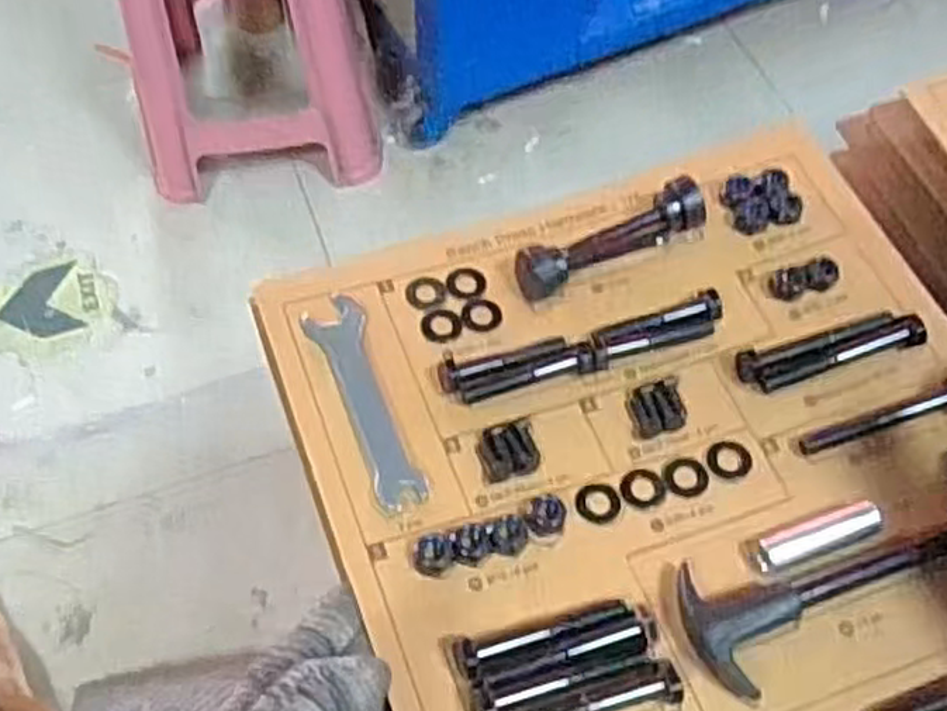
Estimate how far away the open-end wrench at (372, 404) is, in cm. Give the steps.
Edges: (333, 298), (421, 503)
Real span across the line of sight ≈ 10.0 cm
Apparent span = sqrt((421 - 333)^2 + (503 - 298)^2) = 223 px
Focal length ≈ 960 px
Depth = focal length * real span / apparent span = 960 * 10.0 / 223 = 43.0 cm
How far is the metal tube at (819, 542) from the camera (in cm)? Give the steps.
Edges: (756, 560), (882, 514)
Real span across the line of sight ≈ 5.5 cm
Apparent span = sqrt((882 - 756)^2 + (560 - 514)^2) = 134 px
Depth = focal length * real span / apparent span = 960 * 5.5 / 134 = 39.4 cm
